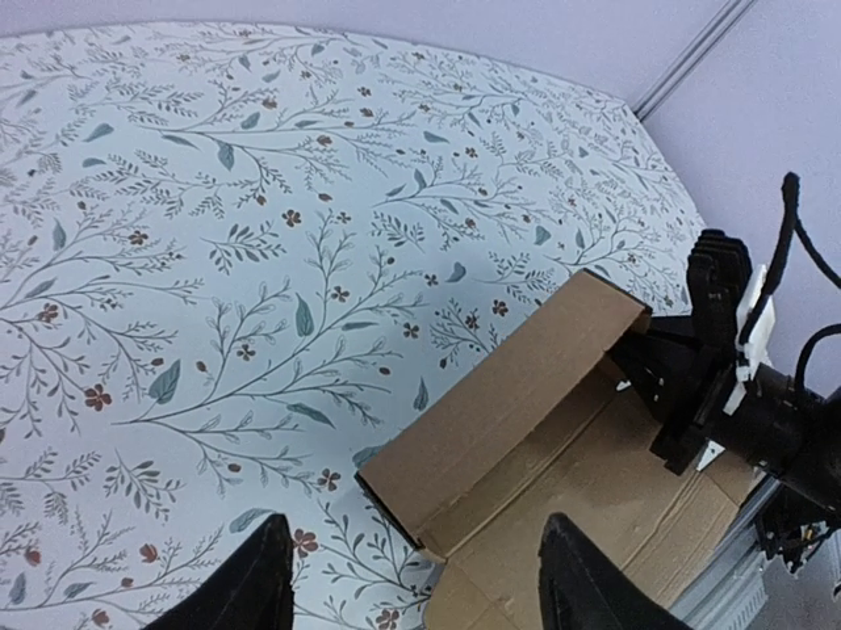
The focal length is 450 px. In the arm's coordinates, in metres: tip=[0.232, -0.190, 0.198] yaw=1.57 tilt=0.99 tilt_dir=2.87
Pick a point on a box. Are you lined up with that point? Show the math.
Box: pixel (463, 471)
Going straight down, the gripper lands at: (297, 530)
Offset right in the image ≈ 0.061 m
Offset up in the image ≈ 0.031 m
Image right, in the arm's axes = (cos(yaw), sin(yaw)) = (cos(1.57), sin(1.57)) = (0.001, 1.000)
Image up, in the arm's axes = (-sin(yaw), cos(yaw)) = (-1.000, 0.001)
Move = offset right × image right + offset up × image up = 0.061 × (0.001, 1.000) + 0.031 × (-1.000, 0.001) = (-0.031, 0.061) m
Goal = tip + move = (0.232, -0.190) + (-0.031, 0.061) = (0.201, -0.129) m
Distance to move = √((-0.031)² + 0.061²) = 0.068 m
Lined up (within 0.02 m)? 0.068 ≥ 0.02, so no
